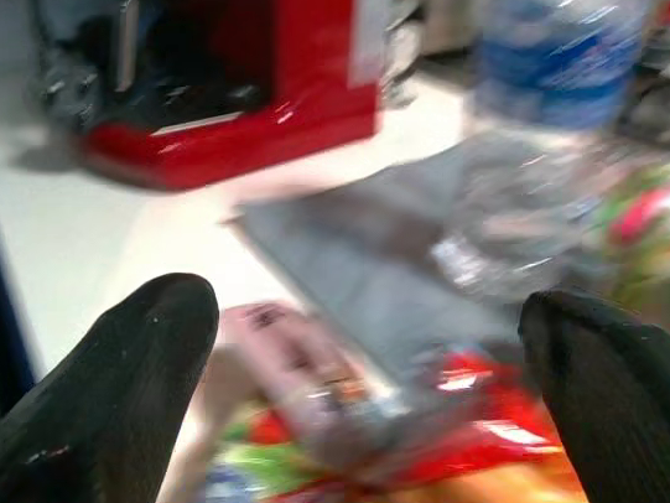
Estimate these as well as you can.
Question: What's the distance to point (545, 217) from the camera position, in cm?
Answer: About 23.6 cm

Question: Check whether the distance from the camera to point (380, 346) is below 40 cm. Write 1 for yes and 0 for no.
Answer: 1

Question: How far from the camera would you say point (69, 172) is, in cm?
Answer: About 39.0 cm

Question: How far do you reckon point (69, 172) is from point (545, 217), in cm?
Answer: About 34.5 cm

Question: Of the two, point (180, 347) and point (109, 81), which is closest to the camera?
Answer: Point (180, 347)

Question: is point (472, 323) nearer to camera compared to point (518, 454)
Write 1 for yes and 0 for no.
Answer: 0

Question: What's the straight distance from point (180, 347) over to point (109, 81), in cm?
Answer: About 30.7 cm

